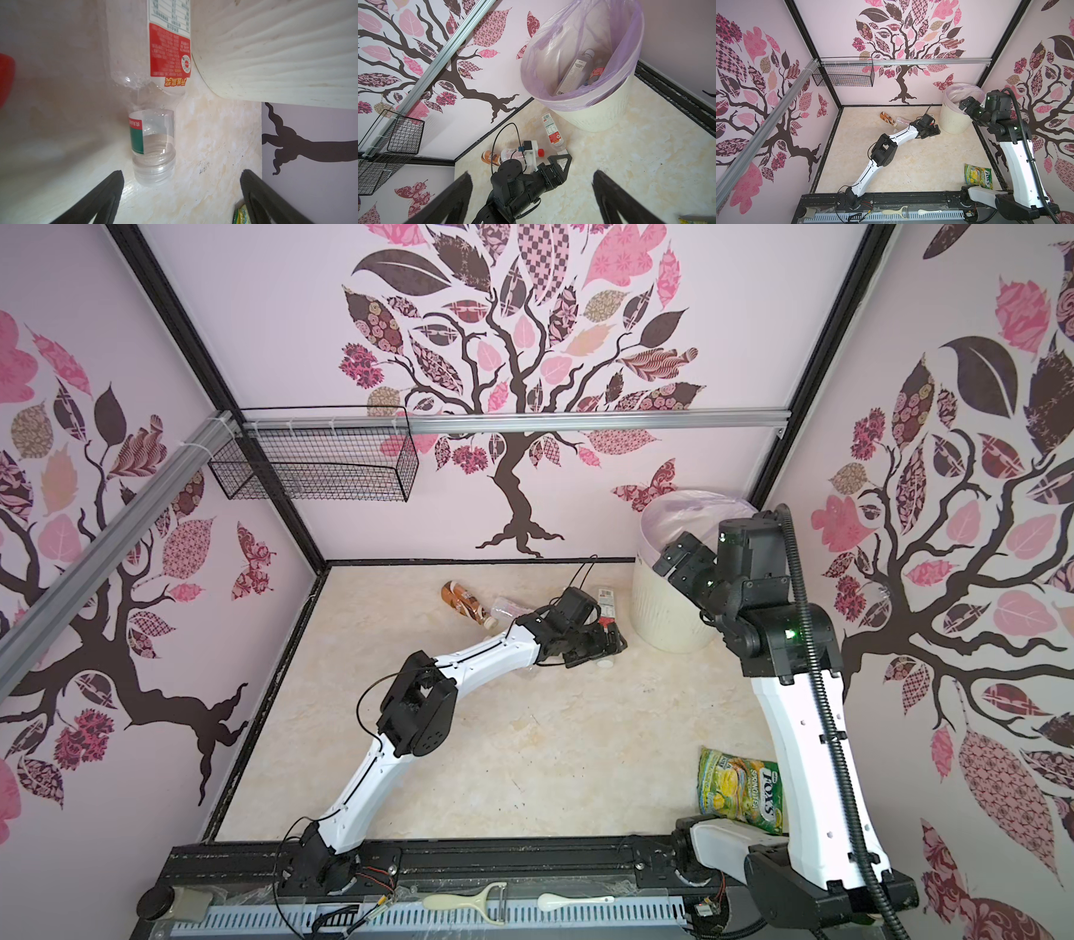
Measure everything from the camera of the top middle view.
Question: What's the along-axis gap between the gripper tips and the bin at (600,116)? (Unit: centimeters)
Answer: About 20.0 cm, forward only.

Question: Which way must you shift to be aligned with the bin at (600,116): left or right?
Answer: For the bin at (600,116), it's right.

